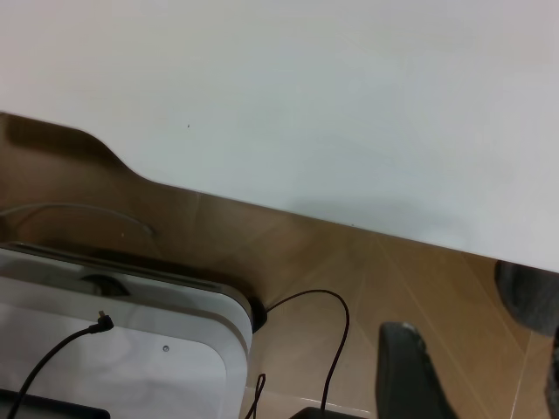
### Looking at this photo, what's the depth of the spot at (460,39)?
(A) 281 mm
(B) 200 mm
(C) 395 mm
C

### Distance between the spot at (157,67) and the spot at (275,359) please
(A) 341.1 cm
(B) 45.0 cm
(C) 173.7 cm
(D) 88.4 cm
D

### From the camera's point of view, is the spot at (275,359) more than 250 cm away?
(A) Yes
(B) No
B

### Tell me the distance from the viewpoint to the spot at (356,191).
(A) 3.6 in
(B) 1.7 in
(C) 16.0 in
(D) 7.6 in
C

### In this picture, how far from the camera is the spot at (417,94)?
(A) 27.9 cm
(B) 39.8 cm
B

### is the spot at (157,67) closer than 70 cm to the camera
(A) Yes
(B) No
A

